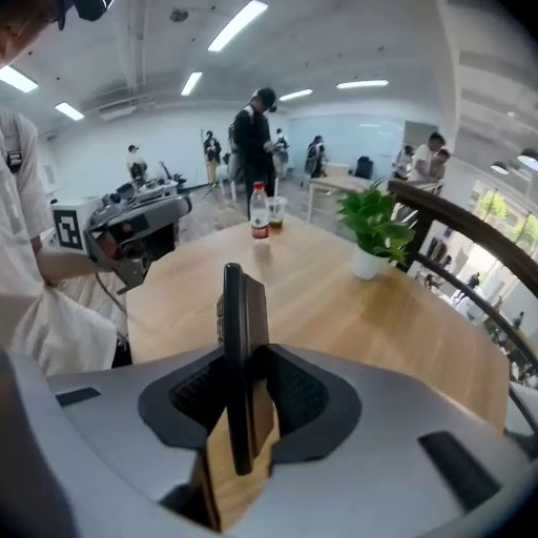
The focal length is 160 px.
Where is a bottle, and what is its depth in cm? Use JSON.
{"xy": [260, 199], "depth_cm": 46.9}
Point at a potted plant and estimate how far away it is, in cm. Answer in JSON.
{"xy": [367, 211], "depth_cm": 33.7}
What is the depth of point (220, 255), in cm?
54.4
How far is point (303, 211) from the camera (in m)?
2.651
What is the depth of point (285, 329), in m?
0.333
